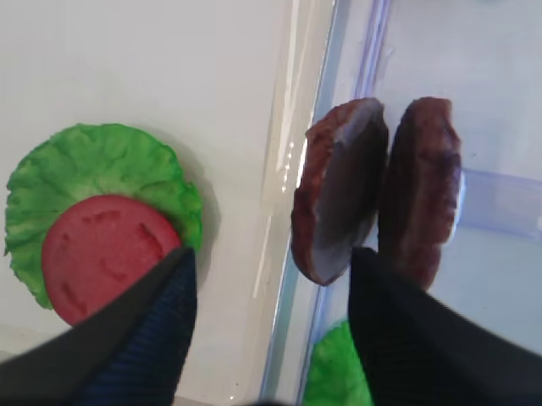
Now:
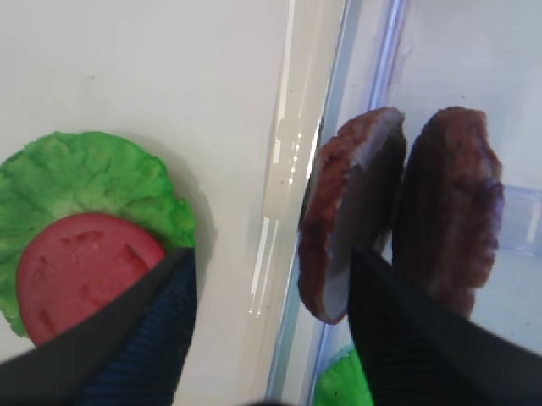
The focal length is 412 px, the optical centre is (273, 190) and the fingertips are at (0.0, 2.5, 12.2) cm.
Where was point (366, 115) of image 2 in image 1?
[349, 103]
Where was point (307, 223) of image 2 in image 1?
[298, 193]
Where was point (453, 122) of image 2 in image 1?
[422, 107]
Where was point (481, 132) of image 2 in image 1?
[445, 114]
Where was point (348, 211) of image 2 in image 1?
[333, 181]
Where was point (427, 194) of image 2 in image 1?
[403, 171]
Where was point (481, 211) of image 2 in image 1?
[442, 176]
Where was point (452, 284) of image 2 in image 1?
[420, 241]
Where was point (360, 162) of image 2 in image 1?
[342, 140]
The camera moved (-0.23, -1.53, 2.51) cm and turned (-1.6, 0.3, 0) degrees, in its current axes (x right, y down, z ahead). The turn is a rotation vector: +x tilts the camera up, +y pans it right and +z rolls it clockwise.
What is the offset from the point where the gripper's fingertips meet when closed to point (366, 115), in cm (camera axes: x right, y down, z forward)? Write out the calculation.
In image 1: (349, 103)
Lens distortion: small
Corrected for the turn = (349, 103) rotated by (1.6, -0.3, 0) degrees = (347, 91)
Shift in y = 91 − 115 = -24 px
Pixels from centre = 91 − 190 = -99 px
Depth = (focal length × move down − pixels from centre × move ahead) ÷ shift = (412 × (-1.53) − (-99) × 2.51) ÷ (-24) = (-630.36 − (-248.49)) ÷ (-24) = -381.87 ÷ (-24) = 15.9 cm
Right of the camera = (x − centre x) × depth ÷ focal length = (366 − 273) × 15.9 ÷ 412 = 3.6 cm
Down from the camera = (y − centre y) × depth ÷ focal length = (115 − 190) × 15.9 ÷ 412 = -2.9 cm
From the fingertips = (right, down, depth) − fingertips = (3.6, -2.9, 15.9) − (0.0, 2.5, 12.2) = (3.6, -5.4, 3.7) cm
Between the fingers? no
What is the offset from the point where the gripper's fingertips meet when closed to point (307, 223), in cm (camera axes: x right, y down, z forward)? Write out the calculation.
In image 1: (298, 193)
Lens distortion: small
Corrected for the turn = (298, 193) rotated by (1.6, -0.3, 0) degrees = (296, 181)
Shift in y = 181 − 223 = -42 px
Pixels from centre = 181 − 190 = -9 px
Depth = (focal length × move down − pixels from centre × move ahead) ÷ shift = (412 × (-1.53) − (-9) × 2.51) ÷ (-42) = (-630.36 − (-22.59)) ÷ (-42) = -607.77 ÷ (-42) = 14.5 cm
Right of the camera = (x − centre x) × depth ÷ focal length = (307 − 273) × 14.5 ÷ 412 = 1.2 cm
Down from the camera = (y − centre y) × depth ÷ focal length = (223 − 190) × 14.5 ÷ 412 = 1.2 cm
From the fingertips = (right, down, depth) − fingertips = (1.2, 1.2, 14.5) − (0.0, 2.5, 12.2) = (1.2, -1.3, 2.3) cm
Between the fingers? no
